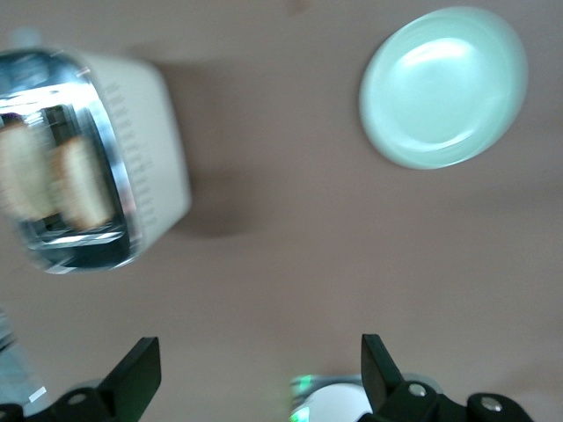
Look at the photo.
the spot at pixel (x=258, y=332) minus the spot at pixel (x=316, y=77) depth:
163 mm
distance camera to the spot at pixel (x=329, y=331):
625 mm
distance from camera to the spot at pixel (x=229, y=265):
598 mm
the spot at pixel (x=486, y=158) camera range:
493 mm
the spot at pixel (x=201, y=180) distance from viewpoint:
548 mm
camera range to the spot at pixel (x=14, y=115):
354 mm
